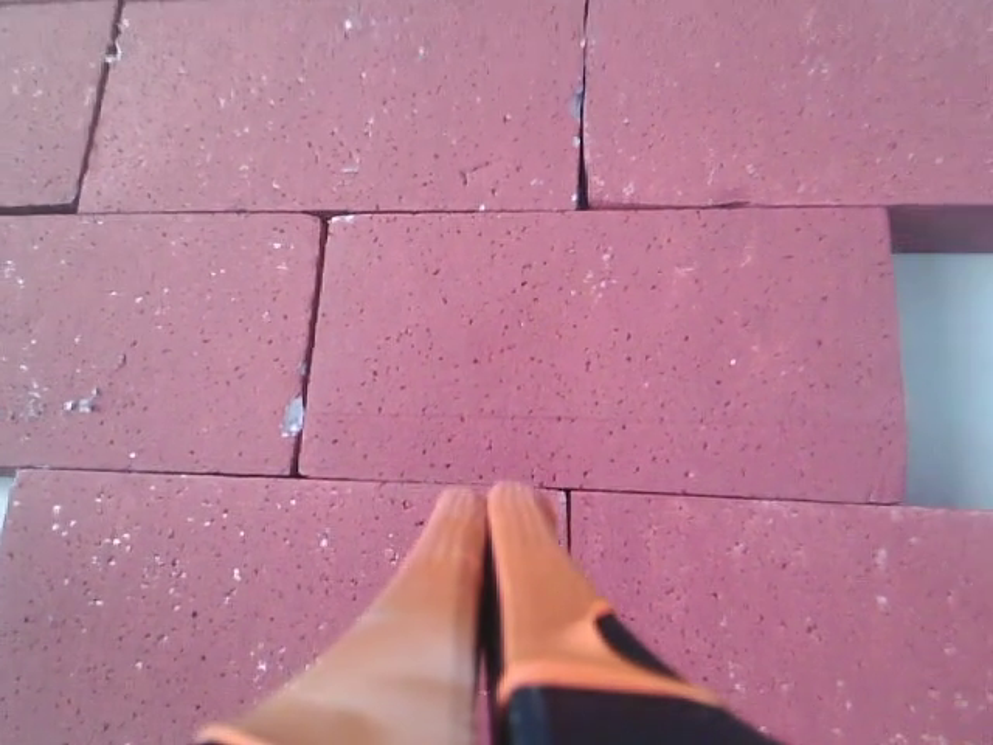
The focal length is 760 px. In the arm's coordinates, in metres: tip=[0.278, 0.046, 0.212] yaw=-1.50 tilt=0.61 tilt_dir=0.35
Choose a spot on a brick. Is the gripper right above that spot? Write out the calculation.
Brick: at (694, 353)
Where the gripper would land: (571, 530)
Gap right in the image ≈ 0.050 m
Gap up in the image ≈ 0.070 m
Image right, in the arm's axes = (cos(yaw), sin(yaw)) = (cos(-1.50), sin(-1.50)) = (0.071, -0.997)
Image up, in the arm's axes = (-sin(yaw), cos(yaw)) = (0.997, 0.071)
Move = gap right * image right + gap up * image up = 0.050 * (0.071, -0.997) + 0.070 * (0.997, 0.071) = (0.073, -0.045) m
New position = tip + move = (0.278, 0.046) + (0.073, -0.045) = (0.351, 0.001) m
Distance to move = sqrt(0.073^2 + (-0.045)^2) = 0.086 m
Lined up (within 0.02 m)? 0.086 >= 0.02, so no
